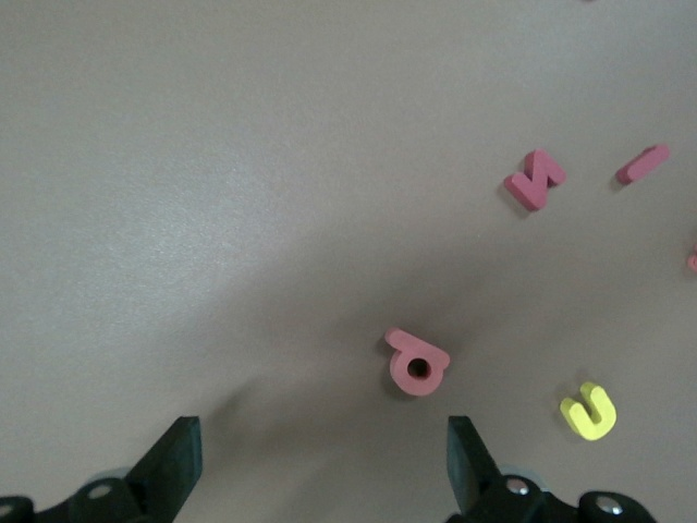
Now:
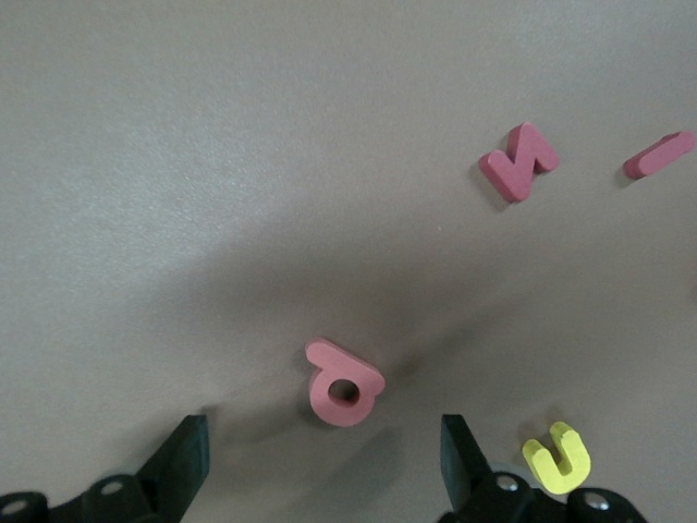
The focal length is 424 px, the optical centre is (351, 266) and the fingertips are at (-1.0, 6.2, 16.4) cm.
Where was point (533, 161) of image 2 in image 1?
[546, 178]
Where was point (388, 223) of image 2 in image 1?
[439, 235]
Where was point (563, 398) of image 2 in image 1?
[589, 362]
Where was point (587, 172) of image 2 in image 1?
[588, 182]
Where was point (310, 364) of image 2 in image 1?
[391, 347]
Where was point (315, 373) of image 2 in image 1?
[395, 354]
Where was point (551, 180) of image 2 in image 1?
[561, 191]
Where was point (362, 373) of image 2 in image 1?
[431, 352]
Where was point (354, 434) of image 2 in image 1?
[429, 400]
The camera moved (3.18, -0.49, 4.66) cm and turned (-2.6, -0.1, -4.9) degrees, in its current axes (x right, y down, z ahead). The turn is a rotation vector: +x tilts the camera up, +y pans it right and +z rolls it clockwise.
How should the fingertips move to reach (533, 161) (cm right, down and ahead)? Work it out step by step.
In image 1: (546, 178)
Lens distortion: small
Corrected for the turn = (546, 178) rotated by (2.6, 0.1, 4.9) degrees = (556, 175)
Disparity in x = 556 - 533 = 23 px
Pixels from centre = 556 - 351 = 205 px
Depth = (focal length * move right - pixels from centre * move ahead) / disparity = (424 * 3.18 - 205 * 4.66) / 23 = (1348.32 - 955.3) / 23 = 393.02 / 23 = 17.1 cm
Right of the camera = (x - centre x) * depth / focal length = (533 - 351) * 17.1 / 424 = 7.3 cm
Down from the camera = (y - centre y) * depth / focal length = (161 - 266) * 17.1 / 424 = -4.2 cm
From the fingertips = (right, down, depth) - fingertips = (7.3, -4.2, 17.1) - (-1.0, 6.2, 16.4) = (8.3, -10.4, 0.7) cm
Between the fingers? no
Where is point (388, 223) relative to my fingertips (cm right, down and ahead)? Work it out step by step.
In image 1: (439, 235)
Lens distortion: small
Corrected for the turn = (439, 235) rotated by (2.6, 0.1, 4.9) degrees = (443, 223)
Disparity in x = 443 - 388 = 55 px
Pixels from centre = 443 - 351 = 92 px
Depth = (focal length * move right - pixels from centre * move ahead) / disparity = (424 * 3.18 - 92 * 4.66) / 55 = (1348.32 - 428.72) / 55 = 919.6 / 55 = 16.7 cm
Right of the camera = (x - centre x) * depth / focal length = (388 - 351) * 16.7 / 424 = 1.5 cm
Down from the camera = (y - centre y) * depth / focal length = (223 - 266) * 16.7 / 424 = -1.7 cm
From the fingertips = (right, down, depth) - fingertips = (1.5, -1.7, 16.7) - (-1.0, 6.2, 16.4) = (2.5, -7.9, 0.3) cm
Between the fingers? no
